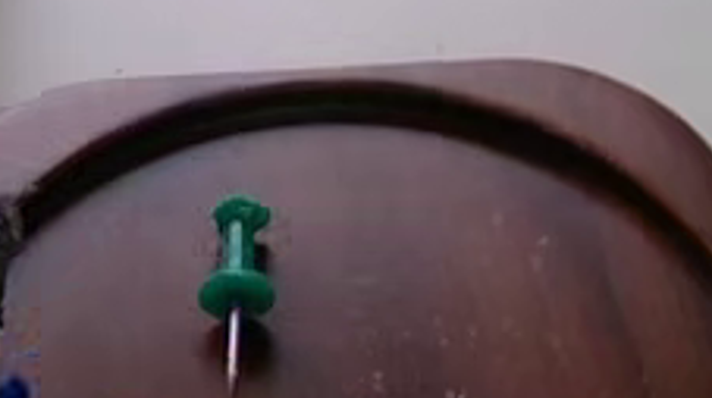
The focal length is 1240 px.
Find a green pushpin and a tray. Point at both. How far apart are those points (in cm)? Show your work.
Green pushpin: at (236, 289), depth ≈ 13.5 cm
Tray: at (531, 393), depth ≈ 13.1 cm
Offset across the image ≈ 3.3 cm
Depth offset = 13.5 - 13.1 = 0.4 cm
Total distance = √(offset across the image² + depth offset²) = √(3.3² + 0.4²) = 3.3 cm
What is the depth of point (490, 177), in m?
0.15
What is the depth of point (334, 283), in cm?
14.1
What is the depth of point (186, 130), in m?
0.15
